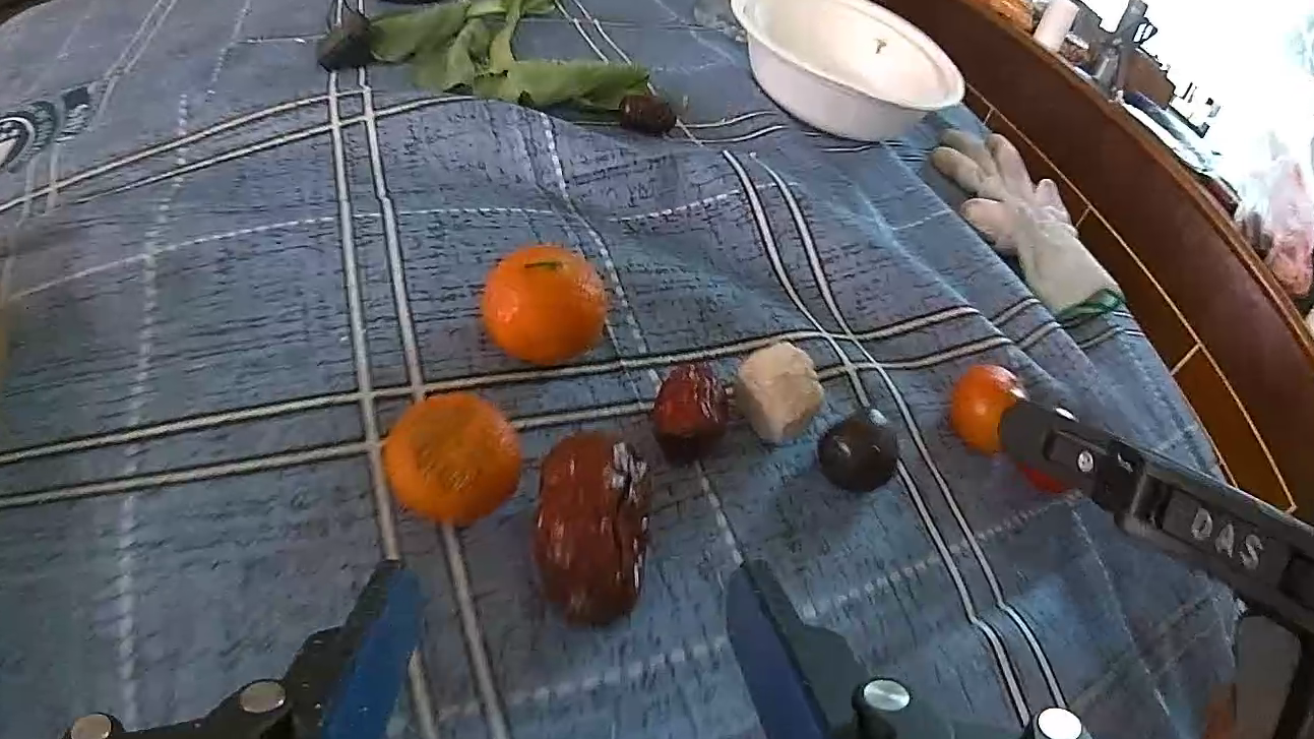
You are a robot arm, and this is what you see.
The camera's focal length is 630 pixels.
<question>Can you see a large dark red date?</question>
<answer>Yes</answer>
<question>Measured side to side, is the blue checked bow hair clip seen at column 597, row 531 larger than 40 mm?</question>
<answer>No blue checked bow hair clip visible</answer>
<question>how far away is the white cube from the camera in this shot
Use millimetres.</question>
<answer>166 mm</answer>
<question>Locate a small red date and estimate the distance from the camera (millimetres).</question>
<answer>column 690, row 411, 166 mm</answer>
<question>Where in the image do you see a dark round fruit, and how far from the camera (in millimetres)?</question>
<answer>column 858, row 448, 167 mm</answer>
